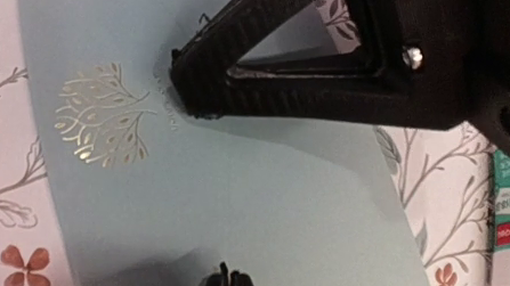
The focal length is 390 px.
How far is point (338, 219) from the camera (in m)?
0.119
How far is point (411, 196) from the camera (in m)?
0.134
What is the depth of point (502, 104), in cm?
7.6
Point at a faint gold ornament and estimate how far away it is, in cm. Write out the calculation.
Location: (99, 116)
Edges: (60, 107), (139, 120)
Size in pixels = √((139 - 60)² + (120 - 107)²) = 80 px
True size ≈ 2.3 cm
Depth = focal length × true size / size in pixels = 390 × 2.3 / 80 = 11.2 cm
